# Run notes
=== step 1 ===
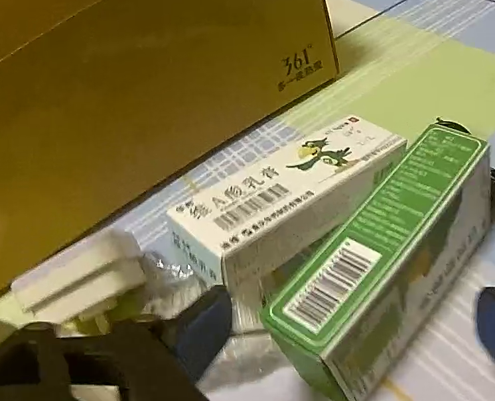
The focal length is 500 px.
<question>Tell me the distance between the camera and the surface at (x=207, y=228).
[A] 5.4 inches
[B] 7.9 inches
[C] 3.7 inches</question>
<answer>B</answer>
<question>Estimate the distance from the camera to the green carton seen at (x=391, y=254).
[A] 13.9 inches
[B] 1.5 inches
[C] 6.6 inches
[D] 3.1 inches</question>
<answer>C</answer>
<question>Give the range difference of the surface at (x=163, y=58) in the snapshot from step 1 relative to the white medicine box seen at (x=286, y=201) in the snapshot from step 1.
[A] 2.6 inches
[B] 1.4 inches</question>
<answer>A</answer>
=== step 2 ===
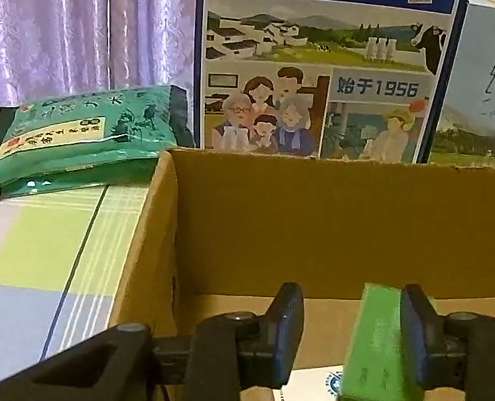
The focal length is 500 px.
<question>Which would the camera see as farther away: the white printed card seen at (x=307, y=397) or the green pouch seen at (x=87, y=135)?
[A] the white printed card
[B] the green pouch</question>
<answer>B</answer>
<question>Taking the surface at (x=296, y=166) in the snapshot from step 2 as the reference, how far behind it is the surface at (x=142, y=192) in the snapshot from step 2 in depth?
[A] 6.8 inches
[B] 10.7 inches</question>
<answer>A</answer>
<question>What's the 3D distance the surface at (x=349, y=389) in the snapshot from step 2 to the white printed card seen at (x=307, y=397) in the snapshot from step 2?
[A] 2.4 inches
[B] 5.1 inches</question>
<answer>B</answer>
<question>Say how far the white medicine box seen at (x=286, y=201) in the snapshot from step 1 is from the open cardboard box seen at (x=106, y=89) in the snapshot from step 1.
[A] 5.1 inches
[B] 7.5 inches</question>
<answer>A</answer>
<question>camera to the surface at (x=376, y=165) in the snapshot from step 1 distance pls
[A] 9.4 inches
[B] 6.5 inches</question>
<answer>A</answer>
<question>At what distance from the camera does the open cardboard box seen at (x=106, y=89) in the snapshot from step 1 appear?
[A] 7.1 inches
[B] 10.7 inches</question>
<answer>B</answer>
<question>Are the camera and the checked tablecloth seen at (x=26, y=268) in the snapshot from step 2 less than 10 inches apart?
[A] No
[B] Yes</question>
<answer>A</answer>
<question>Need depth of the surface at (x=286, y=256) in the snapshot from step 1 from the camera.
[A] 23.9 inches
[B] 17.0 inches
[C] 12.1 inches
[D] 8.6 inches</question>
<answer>D</answer>
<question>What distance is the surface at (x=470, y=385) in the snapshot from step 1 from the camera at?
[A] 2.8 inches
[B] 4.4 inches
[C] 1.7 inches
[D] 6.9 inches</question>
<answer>D</answer>
